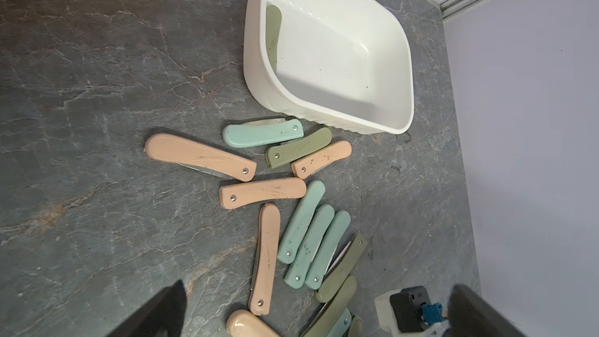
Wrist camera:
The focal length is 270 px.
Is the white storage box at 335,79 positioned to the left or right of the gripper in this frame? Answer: I'm going with right.
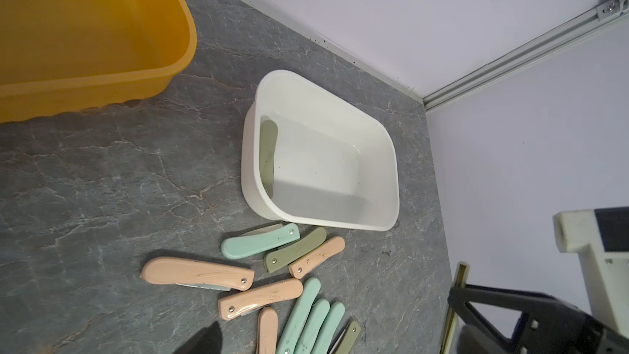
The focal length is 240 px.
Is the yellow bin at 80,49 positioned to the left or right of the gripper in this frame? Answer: I'm going with left.
